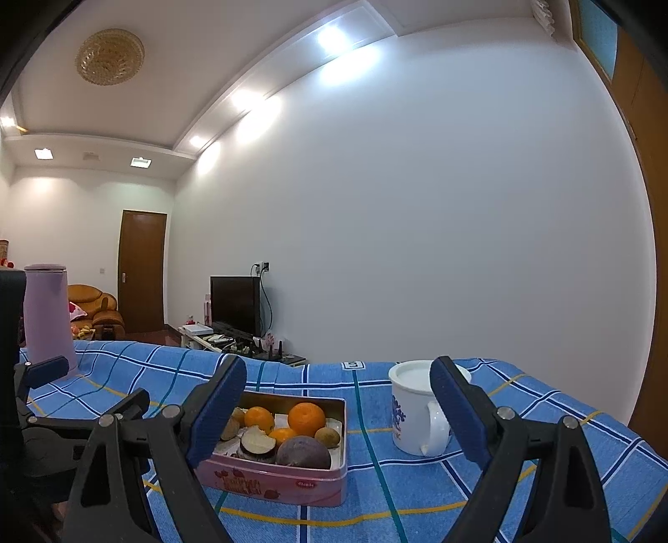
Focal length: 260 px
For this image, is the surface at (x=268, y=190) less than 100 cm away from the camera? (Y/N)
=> N
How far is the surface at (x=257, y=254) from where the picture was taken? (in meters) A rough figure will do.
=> about 2.01 m
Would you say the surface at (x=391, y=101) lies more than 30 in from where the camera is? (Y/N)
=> Y
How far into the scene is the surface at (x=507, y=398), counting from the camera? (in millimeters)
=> about 275 mm
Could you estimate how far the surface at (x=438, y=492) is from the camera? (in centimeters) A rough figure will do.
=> about 18 cm
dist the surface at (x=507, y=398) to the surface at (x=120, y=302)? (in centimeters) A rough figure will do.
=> about 476 cm
